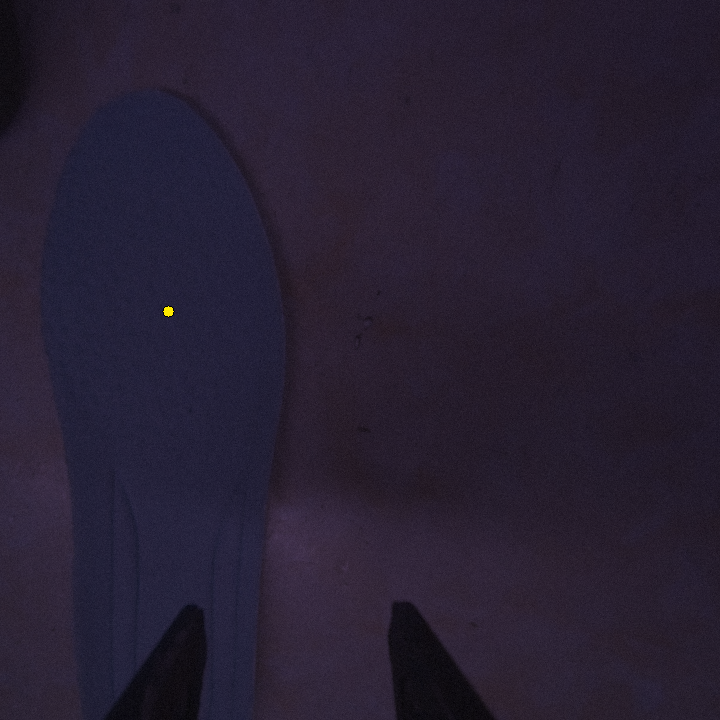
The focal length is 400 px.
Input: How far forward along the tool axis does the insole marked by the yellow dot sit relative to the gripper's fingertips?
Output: About 7.2 cm along the axis.
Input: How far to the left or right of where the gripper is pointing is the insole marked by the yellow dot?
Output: That's 4.7 cm to the left.
